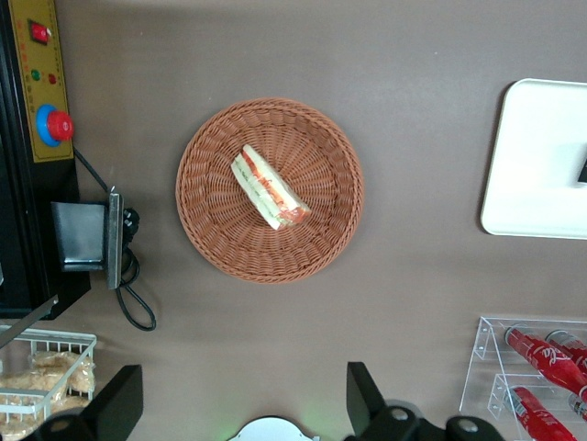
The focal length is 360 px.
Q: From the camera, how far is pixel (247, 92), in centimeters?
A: Roughly 57.2 centimeters.
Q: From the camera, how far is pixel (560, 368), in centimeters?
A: Roughly 58.2 centimeters.
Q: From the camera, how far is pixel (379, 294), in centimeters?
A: Roughly 66.7 centimeters.
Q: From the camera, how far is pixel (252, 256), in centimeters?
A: Roughly 61.2 centimeters.
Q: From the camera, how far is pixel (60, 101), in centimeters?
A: Roughly 52.0 centimeters.
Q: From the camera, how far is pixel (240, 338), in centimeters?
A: Roughly 67.6 centimeters.
